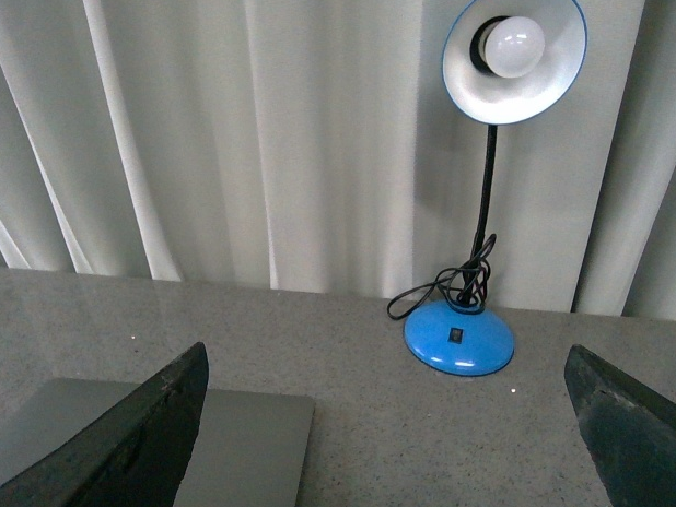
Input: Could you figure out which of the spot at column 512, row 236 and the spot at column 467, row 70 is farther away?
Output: The spot at column 512, row 236
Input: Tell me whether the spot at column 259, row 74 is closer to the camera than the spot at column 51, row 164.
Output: Yes
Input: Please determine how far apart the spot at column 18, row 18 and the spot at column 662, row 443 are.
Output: 68.8 cm
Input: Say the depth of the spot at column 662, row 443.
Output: 7.1 cm
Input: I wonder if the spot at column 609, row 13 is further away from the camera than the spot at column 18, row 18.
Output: No
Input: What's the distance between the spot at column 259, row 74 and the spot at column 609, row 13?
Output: 36.7 cm
